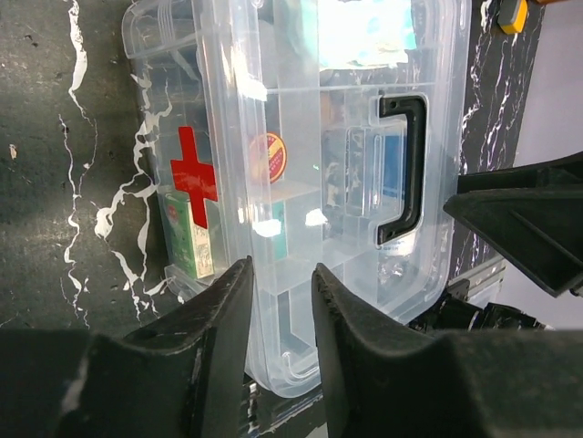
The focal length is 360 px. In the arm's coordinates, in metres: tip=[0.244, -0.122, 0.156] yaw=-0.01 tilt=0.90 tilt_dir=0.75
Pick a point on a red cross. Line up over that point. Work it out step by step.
Red cross: at (193, 175)
Where the gripper would land: (258, 256)
Gap right in the picture ≈ 0.003 m
Gap up in the picture ≈ 0.028 m
Picture right, in the arm's axes = (cos(yaw), sin(yaw)) = (cos(-0.01), sin(-0.01)) = (1.000, -0.010)
Picture up, in the arm's axes = (-sin(yaw), cos(yaw)) = (0.010, 1.000)
Move = gap right × picture right + gap up × picture up = 0.003 × (1.000, -0.010) + 0.028 × (0.010, 1.000) = (0.003, 0.028) m
Goal = tip + move = (0.244, -0.122) + (0.003, 0.028) = (0.247, -0.094) m
Length of the move = √(0.003² + 0.028²) = 0.028 m
Lined up before moving (within 0.02 m)? 0.028 ≥ 0.02, so no
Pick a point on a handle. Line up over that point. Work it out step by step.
Handle: at (412, 107)
Where the gripper would land: (258, 256)
Gap right in the picture ≈ 0.098 m
Gap up in the picture ≈ 0.064 m
Picture right, in the arm's axes = (cos(yaw), sin(yaw)) = (cos(-0.01), sin(-0.01)) = (1.000, -0.010)
Picture up, in the arm's axes = (-sin(yaw), cos(yaw)) = (0.010, 1.000)
Move = gap right × picture right + gap up × picture up = 0.098 × (1.000, -0.010) + 0.064 × (0.010, 1.000) = (0.099, 0.063) m
Goal = tip + move = (0.244, -0.122) + (0.099, 0.063) = (0.343, -0.059) m
Length of the move = √(0.099² + 0.063²) = 0.117 m
Lined up before moving (within 0.02 m)? 0.117 ≥ 0.02, so no
